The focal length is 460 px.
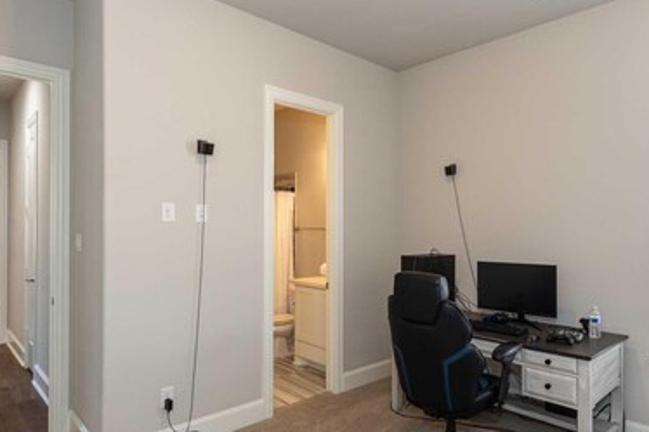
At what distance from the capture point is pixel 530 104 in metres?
3.18

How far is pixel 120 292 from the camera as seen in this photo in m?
2.68

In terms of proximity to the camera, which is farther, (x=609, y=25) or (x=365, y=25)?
(x=365, y=25)

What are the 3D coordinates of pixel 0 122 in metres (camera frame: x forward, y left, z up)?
(5.57, 3.48, 1.01)

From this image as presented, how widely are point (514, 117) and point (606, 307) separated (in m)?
1.47

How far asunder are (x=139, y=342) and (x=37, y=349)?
2.22 m

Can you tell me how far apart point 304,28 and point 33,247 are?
314cm

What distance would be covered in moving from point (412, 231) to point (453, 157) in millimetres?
765

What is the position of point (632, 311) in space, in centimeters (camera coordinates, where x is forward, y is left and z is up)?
(259, -188, -58)

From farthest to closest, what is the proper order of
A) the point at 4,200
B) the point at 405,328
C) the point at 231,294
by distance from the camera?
the point at 4,200 → the point at 231,294 → the point at 405,328

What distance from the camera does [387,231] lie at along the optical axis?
411cm

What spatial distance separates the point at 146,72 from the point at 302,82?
115 cm

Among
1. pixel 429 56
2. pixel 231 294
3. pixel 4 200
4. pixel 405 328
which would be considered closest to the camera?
pixel 405 328

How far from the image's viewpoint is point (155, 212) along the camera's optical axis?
9.24ft

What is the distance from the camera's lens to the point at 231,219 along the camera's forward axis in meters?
3.13

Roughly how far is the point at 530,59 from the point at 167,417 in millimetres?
3333

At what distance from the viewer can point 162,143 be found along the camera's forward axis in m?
2.85

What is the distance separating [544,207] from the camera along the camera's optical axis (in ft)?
10.1

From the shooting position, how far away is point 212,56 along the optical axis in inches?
122

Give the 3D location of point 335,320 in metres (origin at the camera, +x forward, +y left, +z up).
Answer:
(3.72, -0.11, -0.84)

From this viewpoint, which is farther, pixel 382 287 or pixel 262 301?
pixel 382 287

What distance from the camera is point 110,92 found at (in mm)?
2692

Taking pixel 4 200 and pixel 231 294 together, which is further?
pixel 4 200
